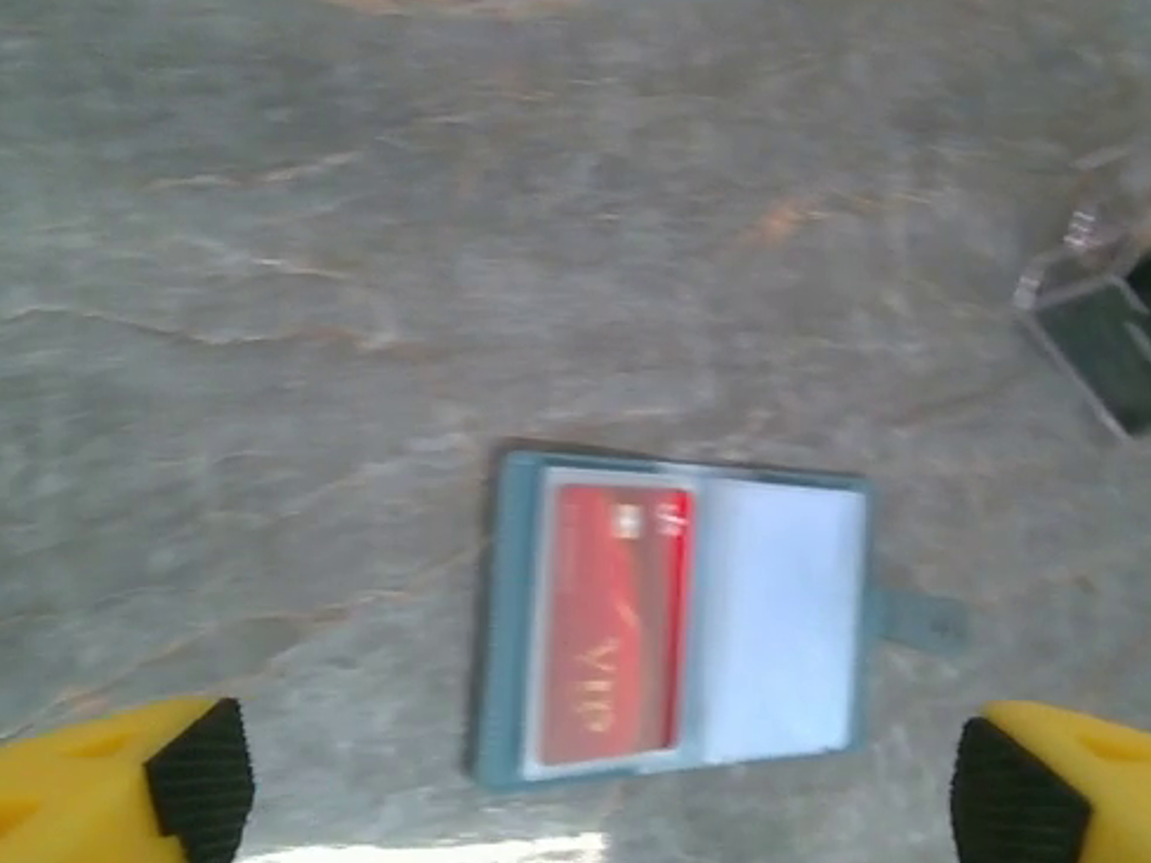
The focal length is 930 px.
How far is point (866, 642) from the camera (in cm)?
35.2
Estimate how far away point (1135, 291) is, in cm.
38.0
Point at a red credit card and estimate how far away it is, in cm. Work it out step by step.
Pixel: (619, 538)
Endpoints: (603, 757), (622, 487)
Size in pixels = √((622 - 603)² + (757 - 487)²) = 271 px
Physical size ≈ 8.6 cm
Depth = focal length × physical size / size in pixels = 930 × 8.6 / 271 = 29.5 cm
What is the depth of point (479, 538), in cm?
28.7
